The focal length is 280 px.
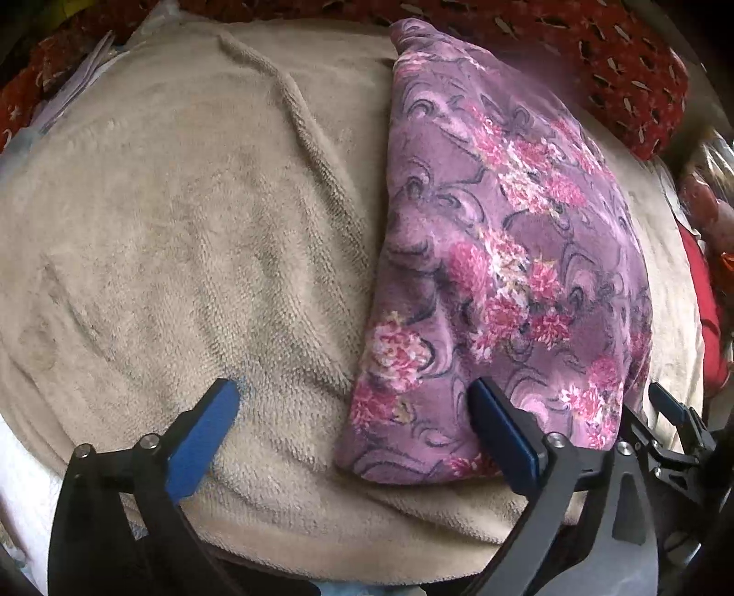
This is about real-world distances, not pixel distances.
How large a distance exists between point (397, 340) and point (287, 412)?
0.157 feet

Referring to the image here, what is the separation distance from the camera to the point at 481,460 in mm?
82

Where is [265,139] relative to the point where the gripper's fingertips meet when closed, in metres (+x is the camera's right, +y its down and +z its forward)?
(-0.050, -0.128, 0.006)

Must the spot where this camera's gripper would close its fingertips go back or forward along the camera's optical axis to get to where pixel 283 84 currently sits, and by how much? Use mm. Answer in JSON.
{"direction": "forward", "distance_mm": 27}

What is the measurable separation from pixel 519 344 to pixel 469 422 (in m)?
0.041

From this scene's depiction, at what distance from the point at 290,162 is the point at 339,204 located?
4.1cm

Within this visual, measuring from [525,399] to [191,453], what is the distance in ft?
0.401

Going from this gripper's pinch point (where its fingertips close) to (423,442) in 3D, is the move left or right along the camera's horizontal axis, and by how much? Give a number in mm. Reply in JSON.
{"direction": "right", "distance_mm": 23}

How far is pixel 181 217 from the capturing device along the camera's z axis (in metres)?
0.117

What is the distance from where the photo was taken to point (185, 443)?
63 mm

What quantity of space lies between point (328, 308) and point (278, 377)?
32 mm

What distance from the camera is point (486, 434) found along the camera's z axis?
83 millimetres

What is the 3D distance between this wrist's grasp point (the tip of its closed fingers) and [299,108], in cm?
15.8

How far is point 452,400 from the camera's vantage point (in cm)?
8.9

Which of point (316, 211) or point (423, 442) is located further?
point (316, 211)

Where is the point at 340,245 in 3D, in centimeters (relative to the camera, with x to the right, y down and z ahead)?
(-0.6, -2.4, 11.6)

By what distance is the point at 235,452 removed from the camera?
8.8 cm

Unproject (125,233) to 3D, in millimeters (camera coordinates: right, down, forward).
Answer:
(-120, -37, 109)

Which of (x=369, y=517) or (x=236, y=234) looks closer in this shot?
(x=369, y=517)

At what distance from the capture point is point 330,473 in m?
0.090

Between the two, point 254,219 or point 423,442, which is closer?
point 423,442

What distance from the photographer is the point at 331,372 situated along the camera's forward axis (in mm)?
100

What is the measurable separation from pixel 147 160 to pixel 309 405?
17.0 centimetres

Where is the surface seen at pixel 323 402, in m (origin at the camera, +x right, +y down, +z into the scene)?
(-0.011, 0.036, 0.098)

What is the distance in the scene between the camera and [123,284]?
4.01 inches
